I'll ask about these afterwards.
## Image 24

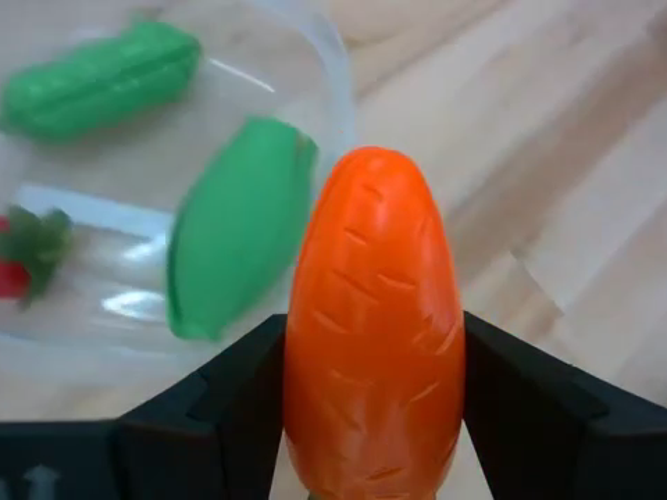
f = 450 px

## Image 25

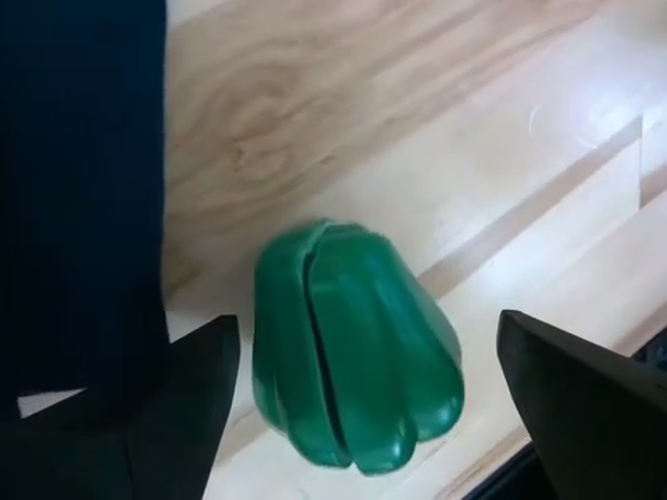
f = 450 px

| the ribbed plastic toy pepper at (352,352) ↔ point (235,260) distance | 39 mm |
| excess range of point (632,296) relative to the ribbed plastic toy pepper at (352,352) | 128 mm |
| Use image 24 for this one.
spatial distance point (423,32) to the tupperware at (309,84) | 81 mm |
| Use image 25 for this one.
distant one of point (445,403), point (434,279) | Point (434,279) |
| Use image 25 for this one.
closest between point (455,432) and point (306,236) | Point (306,236) |
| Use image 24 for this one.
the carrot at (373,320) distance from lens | 81 mm |
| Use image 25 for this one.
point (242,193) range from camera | 103 mm |
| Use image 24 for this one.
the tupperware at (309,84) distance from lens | 240 mm |
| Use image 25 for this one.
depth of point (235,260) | 109 mm |
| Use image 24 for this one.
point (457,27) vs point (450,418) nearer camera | Point (450,418) |
